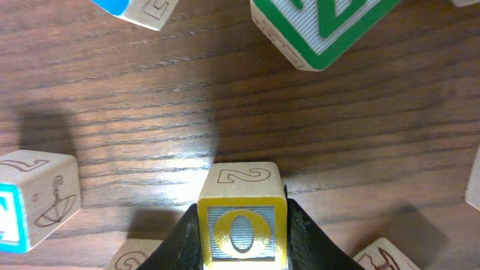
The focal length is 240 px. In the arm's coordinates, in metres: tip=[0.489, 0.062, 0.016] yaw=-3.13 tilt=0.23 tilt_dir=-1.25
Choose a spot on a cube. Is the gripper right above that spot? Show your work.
Cube: at (242, 199)
Where the gripper would land: (237, 223)
Gap right in the image ≈ 0.002 m
Gap up in the image ≈ 0.016 m
Image right, in the arm's axes = (cos(yaw), sin(yaw)) = (cos(-3.13), sin(-3.13)) = (-1.000, -0.012)
Image up, in the arm's axes = (-sin(yaw), cos(yaw)) = (0.012, -1.000)
Move = gap right × image right + gap up × image up = 0.002 × (-1.000, -0.012) + 0.016 × (0.012, -1.000) = (-0.002, -0.016) m
Target = tip + move = (0.489, 0.062) + (-0.002, -0.016) = (0.487, 0.046) m
Distance to move = √((-0.002)² + (-0.016)²) = 0.016 m
Lined up (within 0.02 m)? 0.016 < 0.02, so yes
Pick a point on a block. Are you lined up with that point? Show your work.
Block: at (39, 173)
Where the gripper would land: (237, 223)
Gap right in the image ≈ -0.080 m
Gap up in the image ≈ 0.018 m
Image right, in the arm's axes = (cos(yaw), sin(yaw)) = (cos(-3.13), sin(-3.13)) = (-1.000, -0.012)
Image up, in the arm's axes = (-sin(yaw), cos(yaw)) = (0.012, -1.000)
Move = gap right × image right + gap up × image up = -0.080 × (-1.000, -0.012) + 0.018 × (0.012, -1.000) = (0.080, -0.017) m
Target = tip + move = (0.489, 0.062) + (0.080, -0.017) = (0.569, 0.045) m
Distance to move = √(0.080² + (-0.017)²) = 0.082 m
Lined up (within 0.02 m)? 0.082 ≥ 0.02, so no
